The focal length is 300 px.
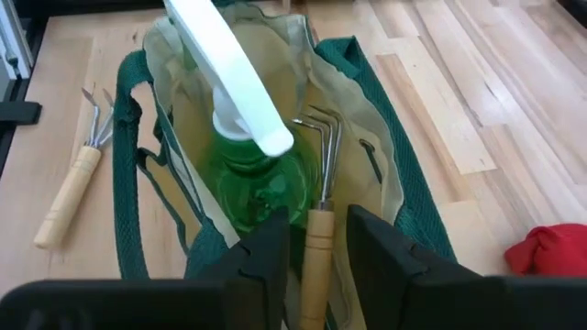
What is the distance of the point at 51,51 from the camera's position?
350 millimetres

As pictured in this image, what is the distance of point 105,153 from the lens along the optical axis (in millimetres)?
287

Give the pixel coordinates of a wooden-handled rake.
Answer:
(318, 240)

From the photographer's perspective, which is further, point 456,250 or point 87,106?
point 87,106

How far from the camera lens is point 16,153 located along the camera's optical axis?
0.928ft

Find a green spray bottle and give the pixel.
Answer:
[248, 183]

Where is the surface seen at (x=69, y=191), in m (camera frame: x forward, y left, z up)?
(0.253, 0.190, -0.021)

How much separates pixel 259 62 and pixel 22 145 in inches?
10.52

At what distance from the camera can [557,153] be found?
0.31 meters

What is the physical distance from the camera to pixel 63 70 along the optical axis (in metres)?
0.34

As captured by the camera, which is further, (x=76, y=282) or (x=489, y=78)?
(x=489, y=78)

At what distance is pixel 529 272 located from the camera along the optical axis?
229 millimetres

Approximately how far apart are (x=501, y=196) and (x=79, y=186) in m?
0.39

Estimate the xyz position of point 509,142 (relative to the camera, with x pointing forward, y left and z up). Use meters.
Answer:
(0.316, -0.234, 0.026)

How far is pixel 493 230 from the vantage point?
266 mm

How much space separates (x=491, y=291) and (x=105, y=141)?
33.3cm

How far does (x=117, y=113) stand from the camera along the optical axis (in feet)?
0.50

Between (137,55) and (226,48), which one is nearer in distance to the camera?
(226,48)

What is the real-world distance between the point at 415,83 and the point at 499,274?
0.22m
